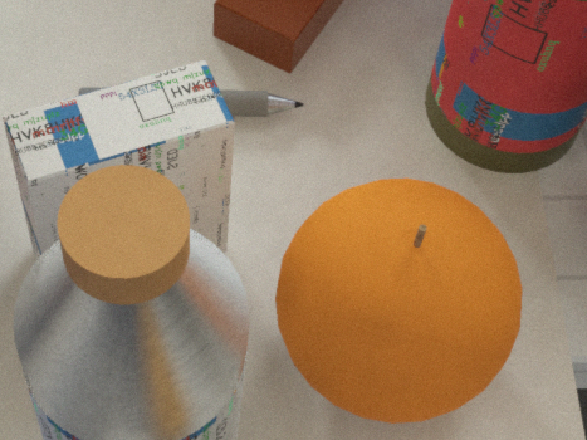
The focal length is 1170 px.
Input: I'd like the distance from the camera to the spot at column 422, row 50.
[a] 51cm [b] 88cm [c] 151cm
Output: [a] 51cm
Input: need distance the bottle near column 135, row 358 to the spot at column 544, row 10
[a] 52cm [b] 20cm [c] 32cm
Output: [b] 20cm
Input: Please tell me the depth of the bottle near column 135, row 358 as seen from the camera.
[a] 13cm [b] 60cm [c] 6cm [d] 28cm
Output: [d] 28cm
Input: Which is farther away in this picture, the spot at column 499, row 94 or the spot at column 53, row 263?
[a] the spot at column 499, row 94 [b] the spot at column 53, row 263
Output: [a] the spot at column 499, row 94
Input: Give me the depth of the spot at column 453, row 180.
[a] 47cm [b] 34cm
Output: [a] 47cm
Input: Taking depth into account, what's the distance between the spot at column 27, row 366 and the spot at column 453, row 180?
[a] 79cm [b] 43cm [c] 23cm [d] 12cm
Output: [c] 23cm
Input: Checking: how far is the spot at column 422, row 50 from the spot at column 323, row 164?
[a] 14cm [b] 8cm
Output: [b] 8cm
